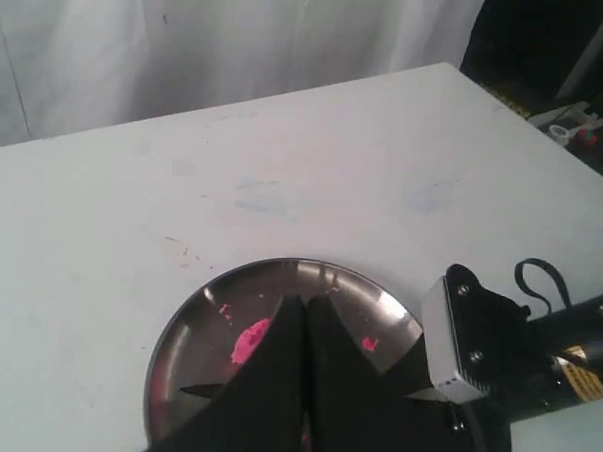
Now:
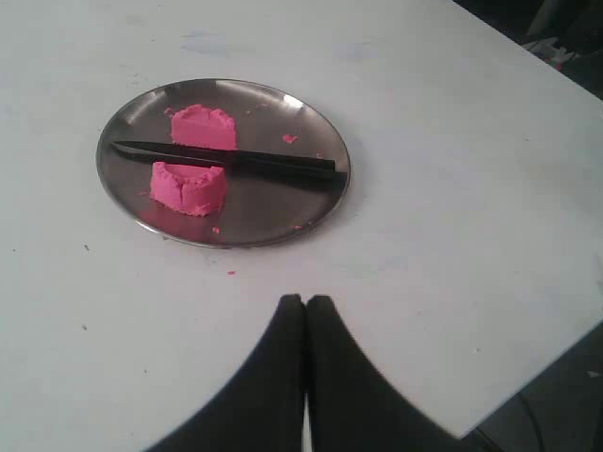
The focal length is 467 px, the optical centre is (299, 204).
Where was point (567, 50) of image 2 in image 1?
[598, 116]
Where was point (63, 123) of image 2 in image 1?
[102, 340]
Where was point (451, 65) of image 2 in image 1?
[535, 210]
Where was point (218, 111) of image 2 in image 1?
hidden
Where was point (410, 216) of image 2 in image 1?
out of view
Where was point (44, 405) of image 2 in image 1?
out of view
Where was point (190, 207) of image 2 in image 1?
out of view
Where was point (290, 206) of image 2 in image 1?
out of view
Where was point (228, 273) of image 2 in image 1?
out of view
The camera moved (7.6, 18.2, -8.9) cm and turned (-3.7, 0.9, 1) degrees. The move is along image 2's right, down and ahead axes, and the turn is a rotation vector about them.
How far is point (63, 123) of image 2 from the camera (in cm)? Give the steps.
Same point in image 1: (102, 340)
Lens distortion: small
Corrected for the turn = (102, 340) rotated by (3.7, -0.9, -1) degrees = (99, 312)
Shift in y = 312 - 123 = 189 px
Pixels from centre = 312 - 204 = 108 px
Depth = (focal length * move down - pixels from centre * move ahead) / shift = (467 * 18.2 - 108 * (-8.9)) / 189 = (8499.4 - (-961.2)) / 189 = 9460.6 / 189 = 50.1 cm
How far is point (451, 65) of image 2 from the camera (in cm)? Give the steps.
Same point in image 1: (535, 210)
Lens distortion: small
Corrected for the turn = (535, 210) rotated by (3.7, -0.9, -1) degrees = (526, 176)
Shift in y = 176 - 65 = 111 px
Pixels from centre = 176 - 204 = -28 px
Depth = (focal length * move down - pixels from centre * move ahead) / shift = (467 * 18.2 - (-28) * (-8.9)) / 111 = (8499.4 - 249.2) / 111 = 8250.2 / 111 = 74.3 cm
